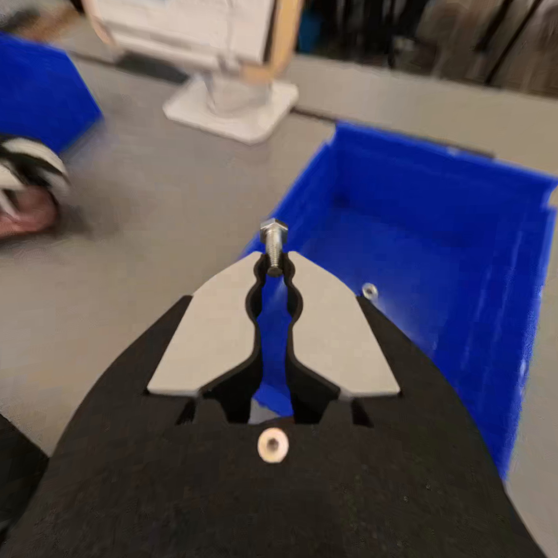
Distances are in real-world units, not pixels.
For the log: distance between pixel [440, 125] and pixel [541, 88]? Roughly is fine. Tell me briefly.
=> Approximately 185cm.
how far pixel [21, 27] from pixel [339, 47]
Roughly is fine. Tell me briefly.
=> Straight line: 190cm.
State how much farther from the camera pixel [21, 27] is than pixel [50, 477]. Roughly is fine. Tell me briefly.
=> By about 58cm.
